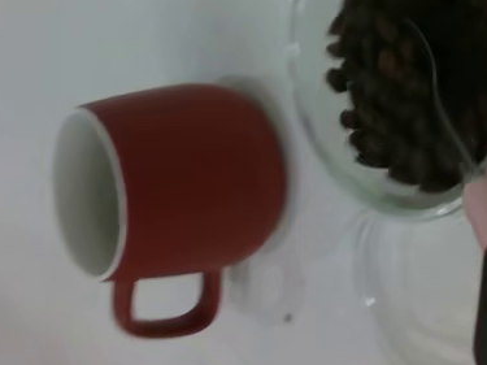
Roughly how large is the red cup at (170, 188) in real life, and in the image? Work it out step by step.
Actual size ≈ 12.6 cm
Endpoints: (152, 89), (196, 331)
Size in pixels = √((196 - 152)² + (331 - 89)²) = 246 px
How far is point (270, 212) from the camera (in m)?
0.371
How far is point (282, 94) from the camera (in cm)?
37.8
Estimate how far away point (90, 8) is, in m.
0.537
